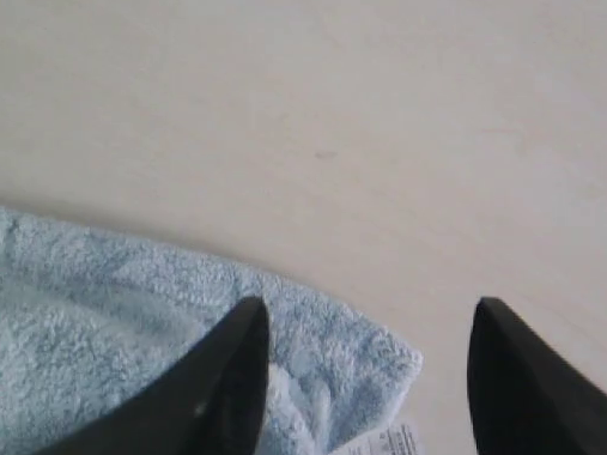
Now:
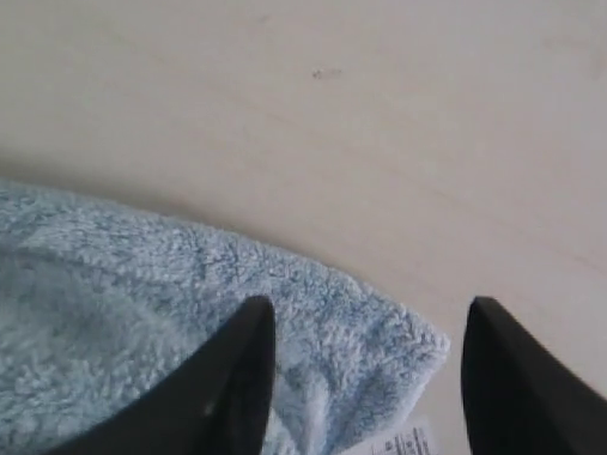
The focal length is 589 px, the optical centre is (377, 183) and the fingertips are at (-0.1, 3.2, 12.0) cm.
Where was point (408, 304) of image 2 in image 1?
[390, 327]
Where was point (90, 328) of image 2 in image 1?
[161, 330]
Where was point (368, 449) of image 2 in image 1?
[365, 439]
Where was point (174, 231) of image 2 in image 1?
[218, 265]
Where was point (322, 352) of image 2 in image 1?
[325, 363]
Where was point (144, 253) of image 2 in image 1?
[197, 281]
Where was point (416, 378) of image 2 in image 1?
[397, 387]
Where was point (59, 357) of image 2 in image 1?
[141, 345]
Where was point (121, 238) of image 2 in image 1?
[182, 270]
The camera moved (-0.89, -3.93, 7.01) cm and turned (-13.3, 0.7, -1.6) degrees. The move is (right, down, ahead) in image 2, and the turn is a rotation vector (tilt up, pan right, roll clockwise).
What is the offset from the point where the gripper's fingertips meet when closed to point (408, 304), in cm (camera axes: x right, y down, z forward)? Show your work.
Match in image 1: (390, 327)
Lens distortion: small
With the camera's turn undone = (390, 327) rotated by (13.3, -0.7, 1.6) degrees = (380, 188)
Parallax in y = 188 - 304 = -116 px
Pixels from centre = 188 - 183 = 5 px
Depth = (focal length * move down - pixels from centre * move ahead) / parallax = (589 * (-3.93) - 5 * 7.01) / (-116) = (-2314.77 - 35.05) / (-116) = -2349.82 / (-116) = 20.3 cm
Right of the camera = (x - centre x) * depth / focal length = (408 - 377) * 20.3 / 589 = 1.1 cm
Down from the camera = (y - centre y) * depth / focal length = (304 - 183) * 20.3 / 589 = 4.2 cm
Offset = (right, down, depth) - fingertips = (1.1, 4.2, 20.3) - (-0.1, 3.2, 12.0) = (1.2, 1.0, 8.3) cm
If I closed now, would that point be between the fingertips? no
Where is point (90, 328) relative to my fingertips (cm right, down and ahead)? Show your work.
Match in image 1: (161, 330)
Lens distortion: small
With the camera's turn undone = (161, 330) rotated by (13.3, -0.7, 1.6) degrees = (157, 185)
Parallax in y = 185 - 328 = -143 px
Pixels from centre = 185 - 183 = 2 px
Depth = (focal length * move down - pixels from centre * move ahead) / parallax = (589 * (-3.93) - 2 * 7.01) / (-143) = (-2314.77 - 14.02) / (-143) = -2328.79 / (-143) = 16.3 cm
Right of the camera = (x - centre x) * depth / focal length = (90 - 377) * 16.3 / 589 = -7.9 cm
Down from the camera = (y - centre y) * depth / focal length = (328 - 183) * 16.3 / 589 = 4.0 cm
Offset = (right, down, depth) - fingertips = (-7.9, 4.0, 16.3) - (-0.1, 3.2, 12.0) = (-7.8, 0.8, 4.3) cm
If I closed now, would that point be between the fingertips? no
